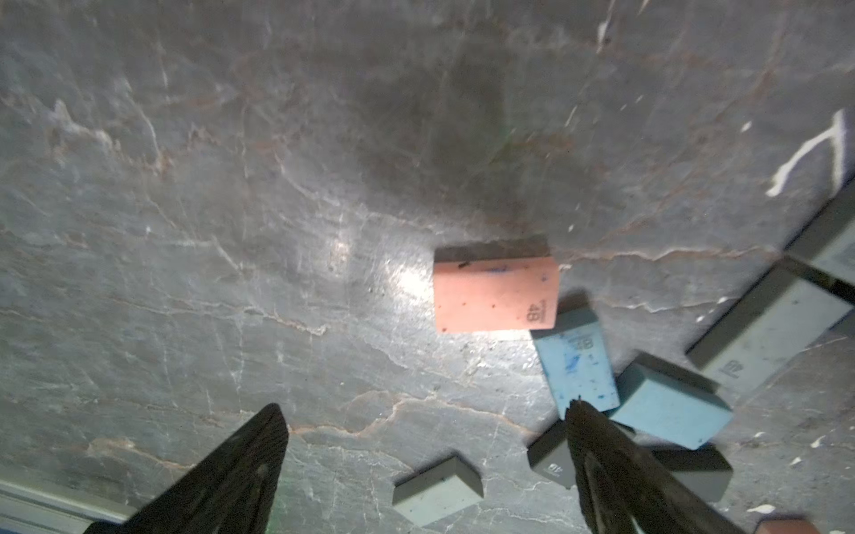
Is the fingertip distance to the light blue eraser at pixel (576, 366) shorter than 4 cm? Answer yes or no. no
